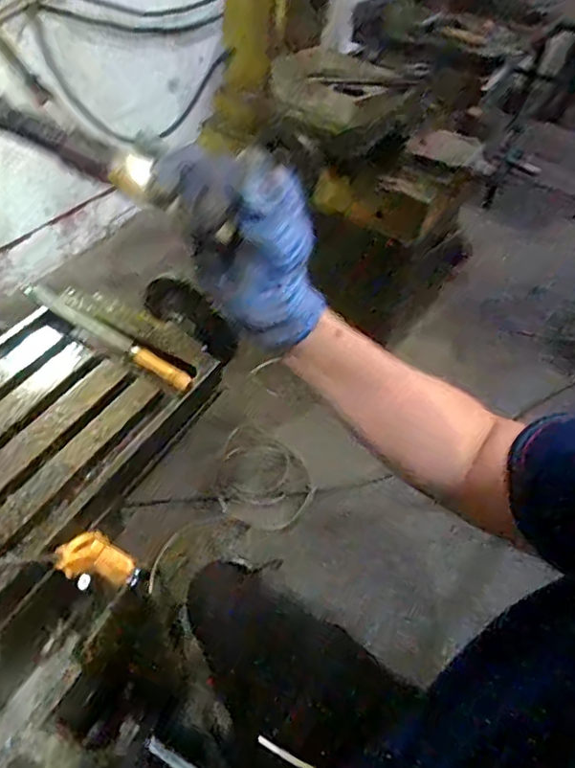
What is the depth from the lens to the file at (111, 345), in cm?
68.4
